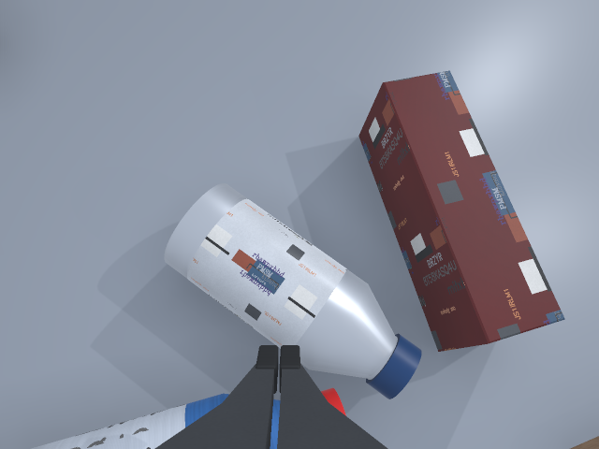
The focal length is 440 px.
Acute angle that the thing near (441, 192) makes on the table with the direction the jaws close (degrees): 74°
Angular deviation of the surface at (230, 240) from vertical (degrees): 84°
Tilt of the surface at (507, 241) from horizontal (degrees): 0°
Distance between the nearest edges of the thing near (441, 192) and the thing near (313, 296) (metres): 0.02 m
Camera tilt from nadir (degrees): 21°
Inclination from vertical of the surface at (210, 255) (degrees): 58°
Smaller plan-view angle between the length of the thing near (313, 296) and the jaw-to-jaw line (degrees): 35°
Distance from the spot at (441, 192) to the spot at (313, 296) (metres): 0.09 m
